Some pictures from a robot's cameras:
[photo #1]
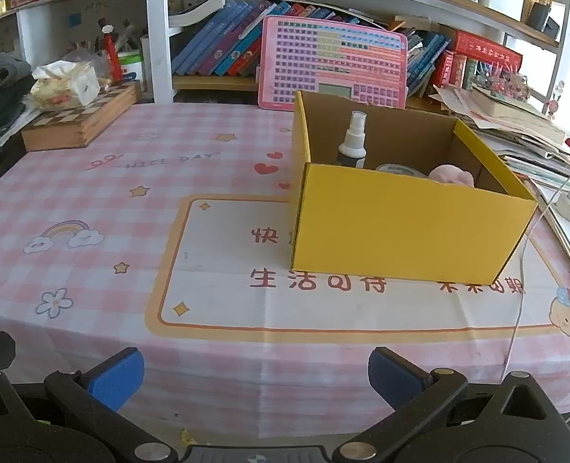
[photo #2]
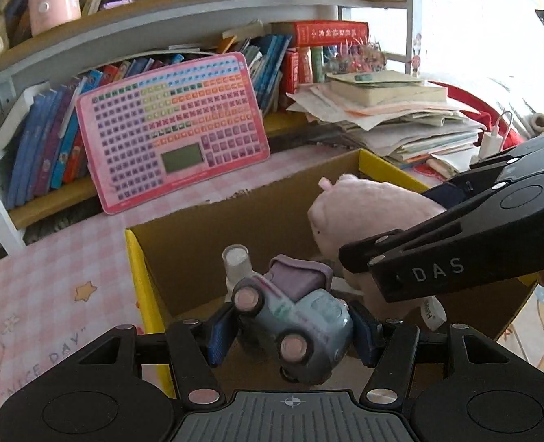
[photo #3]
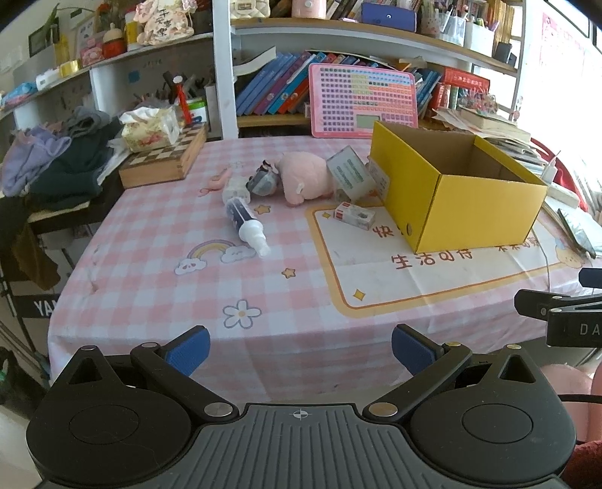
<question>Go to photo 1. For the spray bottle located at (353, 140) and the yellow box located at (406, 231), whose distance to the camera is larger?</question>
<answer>The spray bottle, I'd say.</answer>
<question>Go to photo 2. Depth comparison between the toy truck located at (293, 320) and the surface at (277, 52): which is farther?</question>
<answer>The surface at (277, 52) is farther.</answer>
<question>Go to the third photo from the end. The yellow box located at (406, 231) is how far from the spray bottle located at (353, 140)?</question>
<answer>It's about 5.3 in.</answer>
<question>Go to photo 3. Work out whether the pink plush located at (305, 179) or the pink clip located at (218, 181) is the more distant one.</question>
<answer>The pink clip, it's more distant.</answer>
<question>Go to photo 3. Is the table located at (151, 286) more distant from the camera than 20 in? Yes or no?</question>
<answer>no</answer>
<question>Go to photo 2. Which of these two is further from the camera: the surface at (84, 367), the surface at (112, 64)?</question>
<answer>The surface at (112, 64), by depth.</answer>
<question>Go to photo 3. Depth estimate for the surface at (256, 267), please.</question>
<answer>Looks like 13.1 in.</answer>
